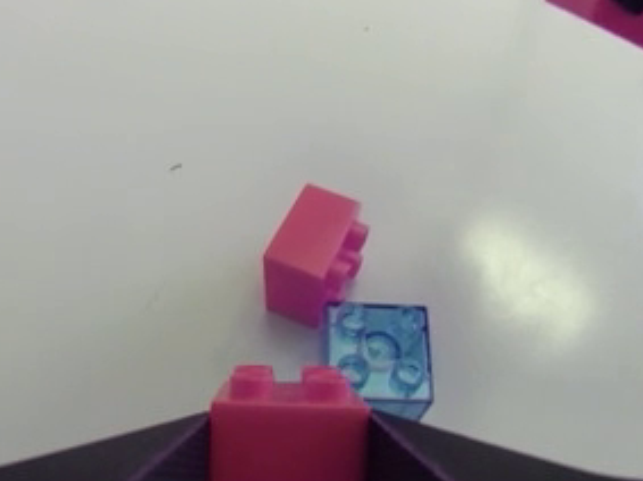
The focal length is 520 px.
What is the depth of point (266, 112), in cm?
22.7
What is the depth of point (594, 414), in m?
0.151
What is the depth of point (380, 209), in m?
0.196
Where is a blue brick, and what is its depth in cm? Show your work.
Position in the image: (378, 334)
Endpoints: (323, 360), (430, 360)
Size in pixels = 430 − 323 = 107 px
Physical size ≈ 3.1 cm
Depth = focal length × physical size / size in pixels = 520 × 3.1 / 107 = 15.1 cm
